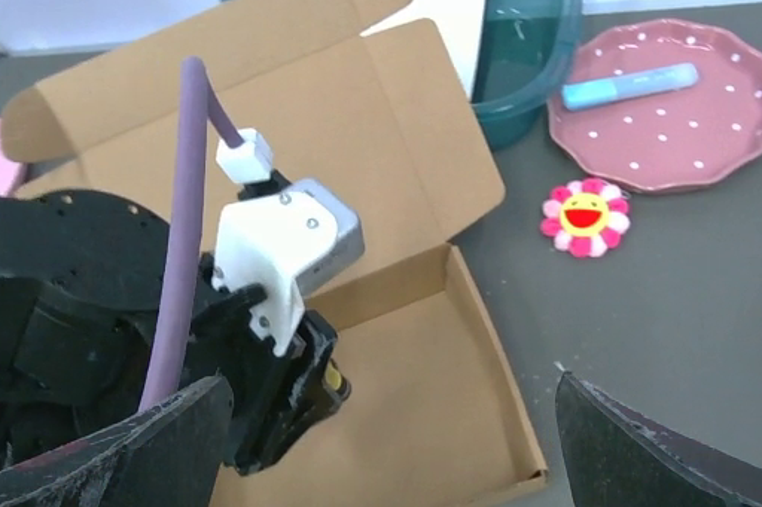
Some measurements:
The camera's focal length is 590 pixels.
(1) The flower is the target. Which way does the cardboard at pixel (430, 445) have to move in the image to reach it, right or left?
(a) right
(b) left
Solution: a
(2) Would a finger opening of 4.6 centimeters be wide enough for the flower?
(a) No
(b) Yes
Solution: a
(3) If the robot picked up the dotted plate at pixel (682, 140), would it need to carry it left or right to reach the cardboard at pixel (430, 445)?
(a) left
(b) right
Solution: a
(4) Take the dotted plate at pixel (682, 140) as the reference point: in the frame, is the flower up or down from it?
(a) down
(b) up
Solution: a
